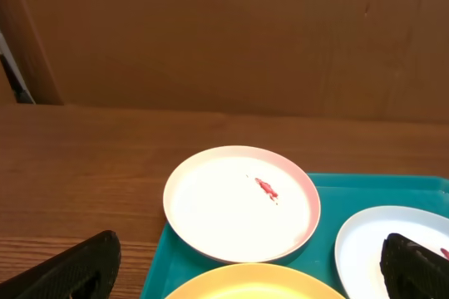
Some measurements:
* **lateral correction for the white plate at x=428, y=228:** Right
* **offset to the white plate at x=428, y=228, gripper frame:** Right: 8.2 inches, then down: 5.9 inches, then forward: 6.8 inches
